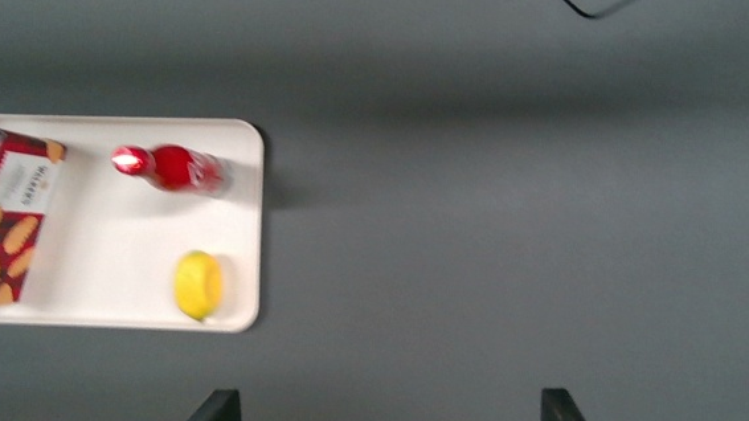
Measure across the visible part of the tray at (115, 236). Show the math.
Real span ≈ 27.2 cm
Edge pixels: (122, 327), (126, 118)
Span in the image = √((126 - 122)² + (327 - 118)²) = 209 px
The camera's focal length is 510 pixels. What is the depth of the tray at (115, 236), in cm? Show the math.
Distance from the camera = focal length · real span / span in the image = 510 · 27.2 / 209 = 66.4 cm
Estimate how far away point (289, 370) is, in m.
0.648
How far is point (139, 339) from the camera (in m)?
0.653
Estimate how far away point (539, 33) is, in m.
0.661
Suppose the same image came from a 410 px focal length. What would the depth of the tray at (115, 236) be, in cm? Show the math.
Distance from the camera = focal length · real span / span in the image = 410 · 27.2 / 209 = 53.4 cm
